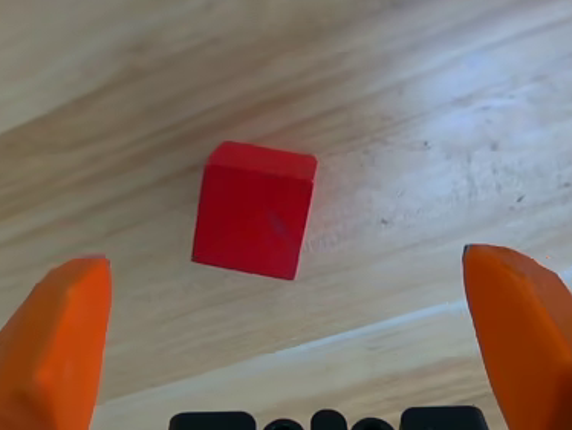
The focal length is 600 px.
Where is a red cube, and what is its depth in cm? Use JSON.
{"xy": [257, 188], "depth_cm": 21.3}
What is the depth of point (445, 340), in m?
0.27
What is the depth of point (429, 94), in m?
0.23
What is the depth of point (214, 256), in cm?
22.4
